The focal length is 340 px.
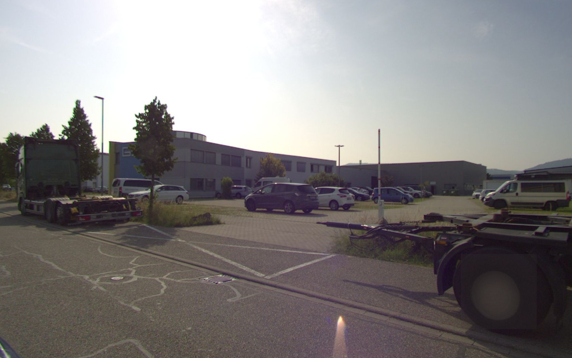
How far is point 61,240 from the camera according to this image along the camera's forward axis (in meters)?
9.66

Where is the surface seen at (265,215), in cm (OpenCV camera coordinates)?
(-104, 183, 1768)

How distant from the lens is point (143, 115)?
14470 millimetres

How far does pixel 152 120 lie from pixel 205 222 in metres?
5.27

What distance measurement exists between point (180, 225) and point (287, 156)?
157 ft

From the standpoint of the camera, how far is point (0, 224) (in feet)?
44.8

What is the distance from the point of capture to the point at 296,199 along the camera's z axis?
17.9 meters

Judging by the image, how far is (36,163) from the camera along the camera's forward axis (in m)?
16.7

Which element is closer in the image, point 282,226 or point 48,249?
point 48,249

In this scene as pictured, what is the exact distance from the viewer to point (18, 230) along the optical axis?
469 inches

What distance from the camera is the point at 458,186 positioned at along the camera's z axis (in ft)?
259

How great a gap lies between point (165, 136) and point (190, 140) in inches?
1026

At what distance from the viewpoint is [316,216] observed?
1722 cm

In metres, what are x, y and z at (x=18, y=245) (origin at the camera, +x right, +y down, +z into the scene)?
(-7.01, 1.69, 8.69)

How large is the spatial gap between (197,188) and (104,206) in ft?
90.8

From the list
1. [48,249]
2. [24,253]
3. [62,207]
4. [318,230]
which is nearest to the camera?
[24,253]

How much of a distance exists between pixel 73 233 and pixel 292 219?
849cm

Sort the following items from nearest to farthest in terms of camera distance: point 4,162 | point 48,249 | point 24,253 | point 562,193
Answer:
1. point 24,253
2. point 48,249
3. point 562,193
4. point 4,162

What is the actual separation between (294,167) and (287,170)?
2144 mm

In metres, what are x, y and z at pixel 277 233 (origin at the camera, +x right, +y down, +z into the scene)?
(-0.28, 1.67, 10.83)

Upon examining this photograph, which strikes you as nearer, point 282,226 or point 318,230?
point 318,230

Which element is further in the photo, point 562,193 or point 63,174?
point 562,193

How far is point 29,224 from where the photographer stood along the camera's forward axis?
45.3 ft
